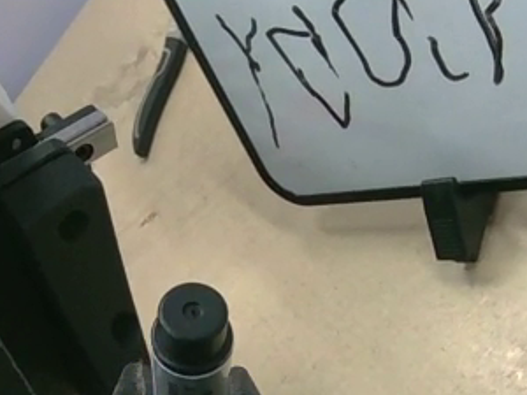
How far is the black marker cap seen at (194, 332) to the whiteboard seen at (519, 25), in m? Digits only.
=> 0.176
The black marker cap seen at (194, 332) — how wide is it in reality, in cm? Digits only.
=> 1.1
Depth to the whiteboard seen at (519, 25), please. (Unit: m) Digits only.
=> 0.224
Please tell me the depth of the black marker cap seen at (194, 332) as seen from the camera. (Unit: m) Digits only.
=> 0.104
